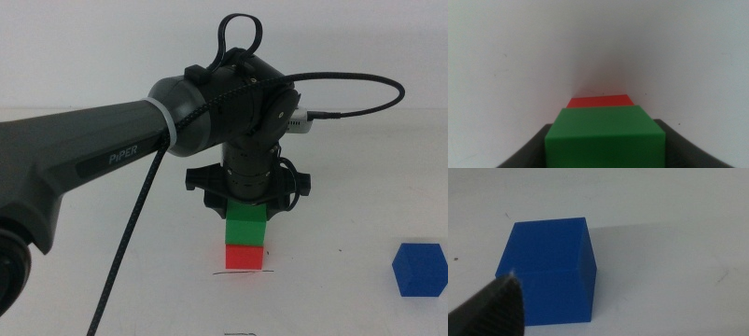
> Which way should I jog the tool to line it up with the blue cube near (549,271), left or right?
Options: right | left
left
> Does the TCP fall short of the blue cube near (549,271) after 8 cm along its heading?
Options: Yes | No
Yes
